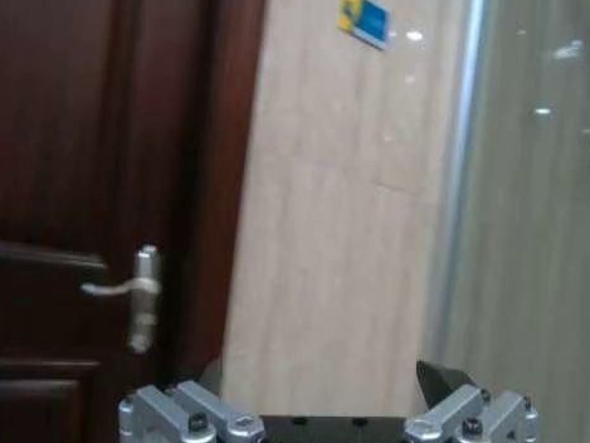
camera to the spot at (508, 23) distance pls 92.0 centimetres
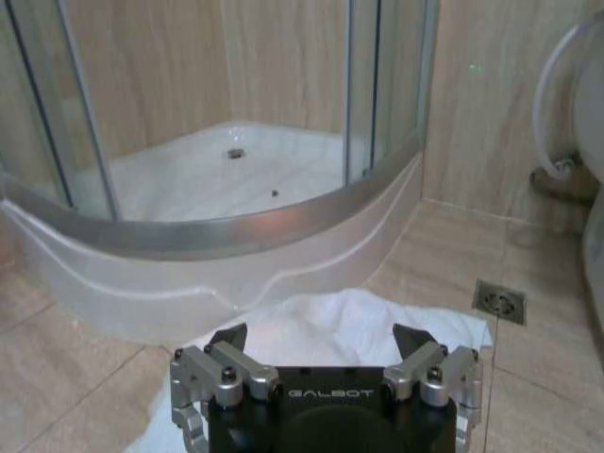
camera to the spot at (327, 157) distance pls 109.7 centimetres
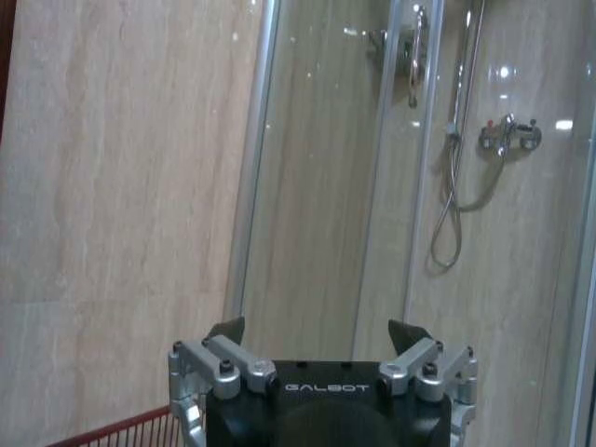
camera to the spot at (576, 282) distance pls 106.7 centimetres
